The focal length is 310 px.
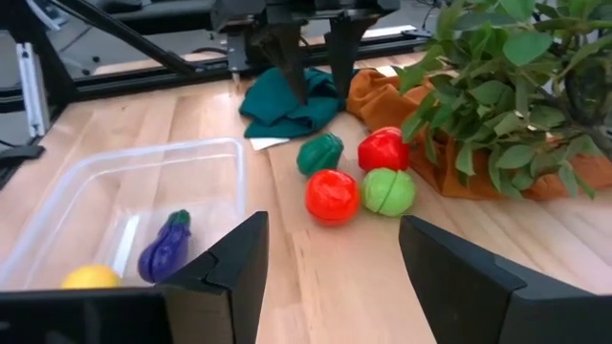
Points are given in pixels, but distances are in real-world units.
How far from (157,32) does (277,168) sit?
721mm

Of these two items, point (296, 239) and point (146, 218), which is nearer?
point (296, 239)

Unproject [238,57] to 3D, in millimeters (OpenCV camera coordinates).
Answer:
(-126, -227, 610)

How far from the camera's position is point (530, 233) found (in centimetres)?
28.5

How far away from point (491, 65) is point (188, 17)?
2.777 ft

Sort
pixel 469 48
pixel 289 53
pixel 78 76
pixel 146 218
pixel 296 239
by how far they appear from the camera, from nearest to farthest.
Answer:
pixel 469 48 → pixel 289 53 → pixel 296 239 → pixel 146 218 → pixel 78 76

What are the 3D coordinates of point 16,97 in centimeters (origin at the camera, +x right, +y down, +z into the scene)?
(-50.6, -13.4, 54.5)

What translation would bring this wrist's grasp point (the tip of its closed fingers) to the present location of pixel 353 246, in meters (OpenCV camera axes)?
(0.036, 0.049, 0.180)

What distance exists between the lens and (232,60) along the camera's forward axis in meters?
0.60

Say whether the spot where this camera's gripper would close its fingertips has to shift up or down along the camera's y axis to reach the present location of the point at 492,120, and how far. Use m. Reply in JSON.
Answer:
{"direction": "up", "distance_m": 0.061}

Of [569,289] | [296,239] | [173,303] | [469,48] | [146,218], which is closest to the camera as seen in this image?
[173,303]

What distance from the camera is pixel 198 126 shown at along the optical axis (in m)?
0.47

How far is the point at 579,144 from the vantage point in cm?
25.6

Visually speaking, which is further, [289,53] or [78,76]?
[78,76]

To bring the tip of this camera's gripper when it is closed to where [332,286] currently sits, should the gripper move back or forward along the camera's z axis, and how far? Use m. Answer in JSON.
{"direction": "forward", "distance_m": 0.150}

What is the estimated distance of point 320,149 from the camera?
331 mm

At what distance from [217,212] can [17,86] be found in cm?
53.2

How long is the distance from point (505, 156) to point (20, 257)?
1.305ft

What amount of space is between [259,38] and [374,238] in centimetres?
21.1

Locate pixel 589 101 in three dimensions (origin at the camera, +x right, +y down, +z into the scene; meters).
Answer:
(0.218, -0.055, 0.235)

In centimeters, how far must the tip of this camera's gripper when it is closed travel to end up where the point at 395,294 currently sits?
17.4

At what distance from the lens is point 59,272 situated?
0.26 meters

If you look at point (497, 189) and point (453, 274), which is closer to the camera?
point (453, 274)

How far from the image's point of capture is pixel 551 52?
230 millimetres

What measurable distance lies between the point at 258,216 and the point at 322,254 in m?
0.19

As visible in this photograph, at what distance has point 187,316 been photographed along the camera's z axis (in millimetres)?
43

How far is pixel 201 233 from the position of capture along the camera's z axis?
311 millimetres
